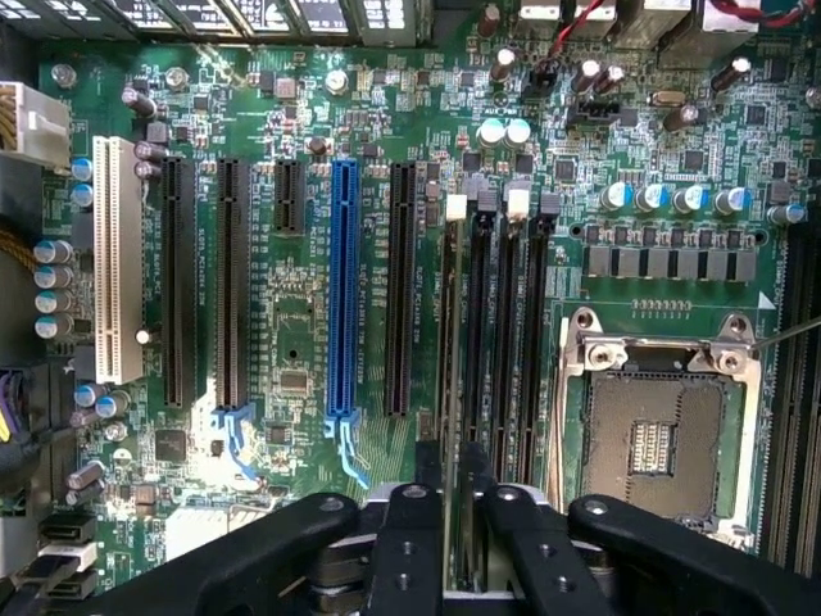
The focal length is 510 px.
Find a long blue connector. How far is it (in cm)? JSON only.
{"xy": [343, 288], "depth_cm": 17.8}
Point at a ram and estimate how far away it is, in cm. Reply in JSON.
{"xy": [452, 335], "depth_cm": 18.3}
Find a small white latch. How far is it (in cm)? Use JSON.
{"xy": [454, 204], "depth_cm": 16.5}
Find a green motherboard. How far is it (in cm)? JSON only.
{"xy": [308, 335], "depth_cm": 18.7}
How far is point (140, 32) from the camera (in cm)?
17.6
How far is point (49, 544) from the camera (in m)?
0.190
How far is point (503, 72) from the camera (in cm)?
17.3
